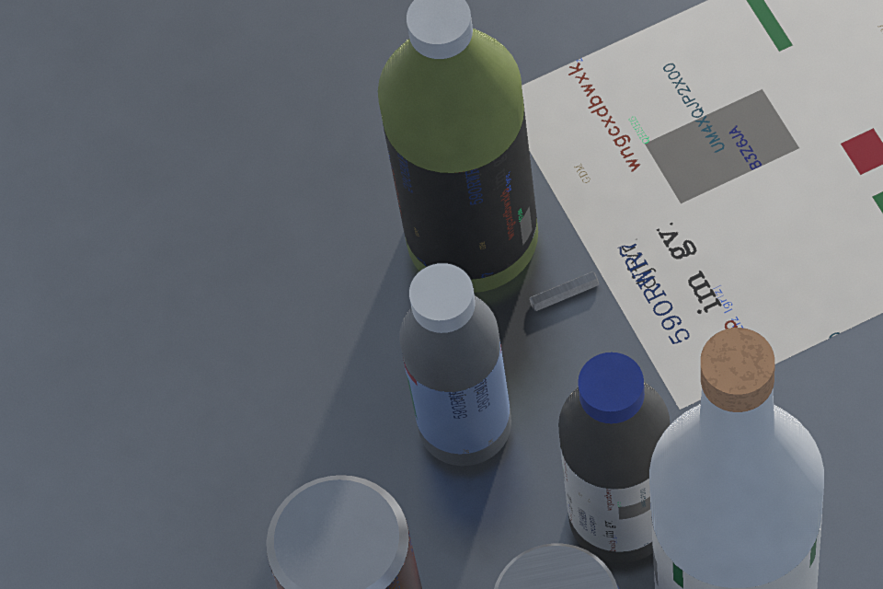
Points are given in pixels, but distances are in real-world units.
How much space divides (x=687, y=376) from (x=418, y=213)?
162 mm

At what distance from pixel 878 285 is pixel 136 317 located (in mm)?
386

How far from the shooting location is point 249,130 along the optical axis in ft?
5.422

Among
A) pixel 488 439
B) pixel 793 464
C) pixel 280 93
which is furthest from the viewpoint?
pixel 280 93

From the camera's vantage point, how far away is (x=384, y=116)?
147.7 centimetres

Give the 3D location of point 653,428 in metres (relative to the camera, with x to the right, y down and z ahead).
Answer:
(0.098, 0.062, 1.421)

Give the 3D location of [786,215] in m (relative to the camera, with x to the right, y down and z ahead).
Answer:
(0.181, -0.041, 1.602)

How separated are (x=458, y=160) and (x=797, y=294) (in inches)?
8.47

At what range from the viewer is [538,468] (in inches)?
60.93

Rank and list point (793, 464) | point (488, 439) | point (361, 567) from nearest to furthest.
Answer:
point (793, 464), point (361, 567), point (488, 439)

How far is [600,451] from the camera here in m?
1.418

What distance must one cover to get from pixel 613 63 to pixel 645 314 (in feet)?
0.501

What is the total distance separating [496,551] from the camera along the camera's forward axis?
1529 mm

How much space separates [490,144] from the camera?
4.828 feet

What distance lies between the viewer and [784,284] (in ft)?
5.195

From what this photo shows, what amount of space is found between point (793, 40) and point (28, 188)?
41.9cm

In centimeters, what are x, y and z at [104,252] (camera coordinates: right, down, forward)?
(-17.9, -2.2, 162.5)

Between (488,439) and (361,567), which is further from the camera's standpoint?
(488,439)

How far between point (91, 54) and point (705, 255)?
1.177ft

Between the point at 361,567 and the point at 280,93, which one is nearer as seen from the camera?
the point at 361,567

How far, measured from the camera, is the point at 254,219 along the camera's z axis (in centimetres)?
162.7

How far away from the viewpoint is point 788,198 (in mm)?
1606

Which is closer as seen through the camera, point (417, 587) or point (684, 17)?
point (417, 587)
